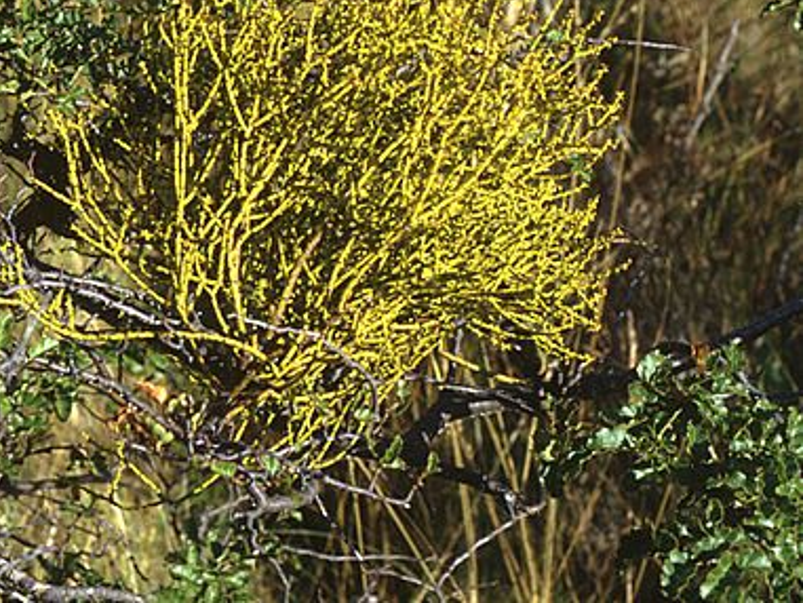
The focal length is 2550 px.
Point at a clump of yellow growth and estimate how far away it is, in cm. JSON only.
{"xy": [342, 182], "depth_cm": 163.8}
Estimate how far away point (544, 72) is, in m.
1.676
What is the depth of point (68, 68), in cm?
175.4
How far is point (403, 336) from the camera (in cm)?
165.1
